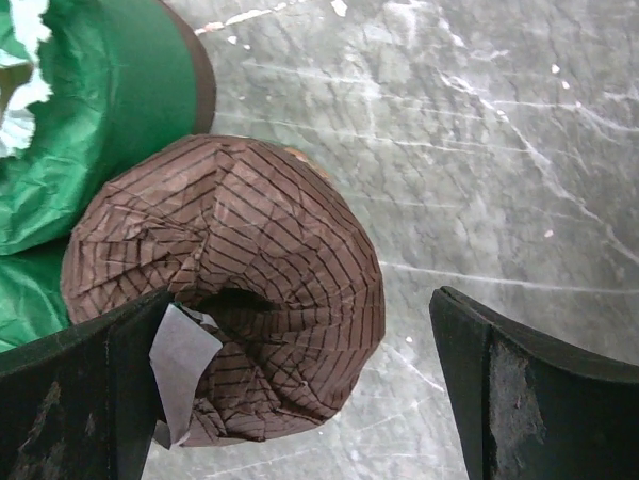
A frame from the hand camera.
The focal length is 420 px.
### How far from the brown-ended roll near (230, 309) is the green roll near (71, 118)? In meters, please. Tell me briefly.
About 0.077 meters apart.

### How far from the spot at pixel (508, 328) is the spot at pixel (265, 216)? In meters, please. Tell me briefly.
About 0.074 meters apart.

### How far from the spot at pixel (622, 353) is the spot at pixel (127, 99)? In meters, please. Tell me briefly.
About 0.319 meters apart.

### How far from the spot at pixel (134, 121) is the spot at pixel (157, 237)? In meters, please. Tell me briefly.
About 0.045 meters apart.

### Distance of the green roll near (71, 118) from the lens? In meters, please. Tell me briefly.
0.124 meters.

